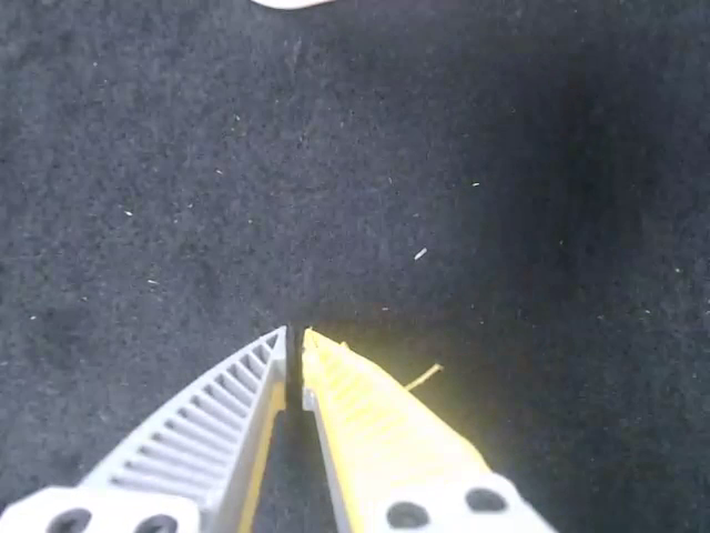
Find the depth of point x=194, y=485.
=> ~8.0 centimetres.
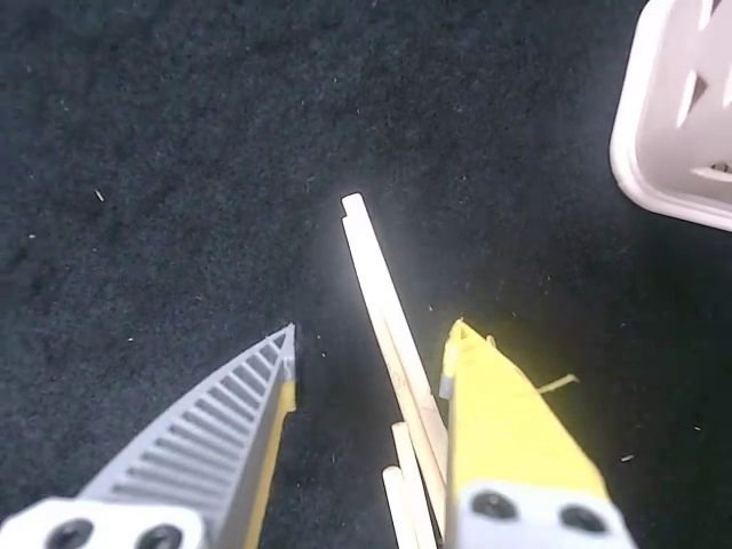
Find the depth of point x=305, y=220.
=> ~16.2 centimetres.
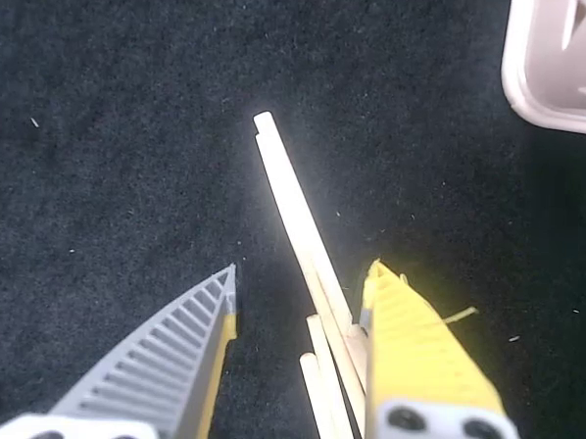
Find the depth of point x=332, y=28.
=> ~15.3 centimetres.
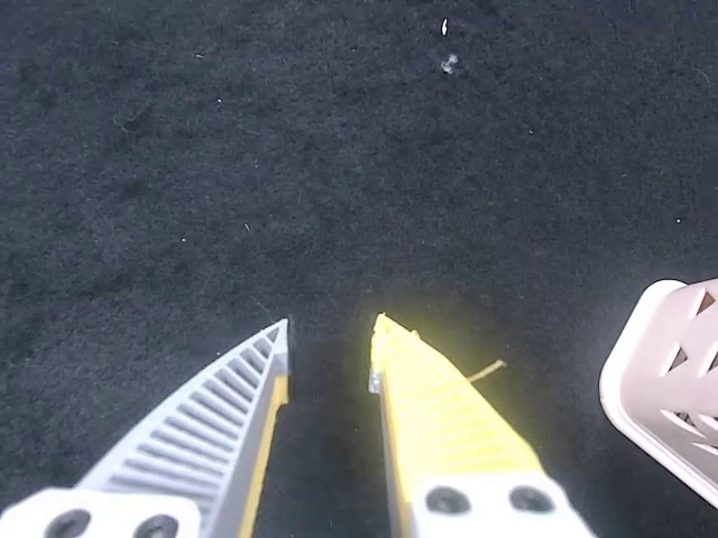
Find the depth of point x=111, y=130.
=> ~18.7 centimetres.
